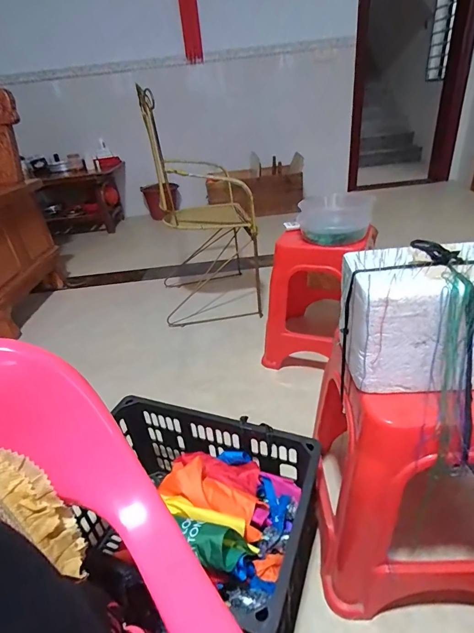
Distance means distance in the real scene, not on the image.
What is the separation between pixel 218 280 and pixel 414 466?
149.7 cm

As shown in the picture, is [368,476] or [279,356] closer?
[368,476]

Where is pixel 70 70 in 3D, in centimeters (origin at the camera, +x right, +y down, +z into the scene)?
(-105.8, -156.2, 232.9)

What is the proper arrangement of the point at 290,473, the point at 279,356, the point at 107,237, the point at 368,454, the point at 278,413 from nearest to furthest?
1. the point at 368,454
2. the point at 290,473
3. the point at 278,413
4. the point at 279,356
5. the point at 107,237

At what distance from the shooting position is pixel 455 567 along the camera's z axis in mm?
643

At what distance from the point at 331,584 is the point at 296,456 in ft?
0.844

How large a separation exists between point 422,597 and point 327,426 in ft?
1.309

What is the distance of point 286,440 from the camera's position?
76.8 cm

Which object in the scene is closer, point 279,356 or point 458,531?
point 458,531

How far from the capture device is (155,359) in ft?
4.748

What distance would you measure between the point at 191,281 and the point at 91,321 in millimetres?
553

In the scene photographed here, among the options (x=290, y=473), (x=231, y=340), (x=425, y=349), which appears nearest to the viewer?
(x=425, y=349)

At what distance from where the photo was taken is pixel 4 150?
1.631 meters

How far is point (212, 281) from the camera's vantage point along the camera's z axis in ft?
6.382

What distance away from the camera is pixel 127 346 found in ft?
4.968

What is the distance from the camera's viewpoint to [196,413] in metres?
0.856

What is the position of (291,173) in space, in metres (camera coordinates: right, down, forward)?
(0.386, -1.019, 2.608)

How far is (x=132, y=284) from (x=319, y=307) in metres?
1.026

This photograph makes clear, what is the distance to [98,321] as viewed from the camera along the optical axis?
5.412ft

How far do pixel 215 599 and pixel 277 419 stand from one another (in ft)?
2.807

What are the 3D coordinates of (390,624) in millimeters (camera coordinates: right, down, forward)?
(294, 590, 703)

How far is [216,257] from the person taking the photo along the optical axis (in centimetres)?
193.5

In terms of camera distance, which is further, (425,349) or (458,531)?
(458,531)
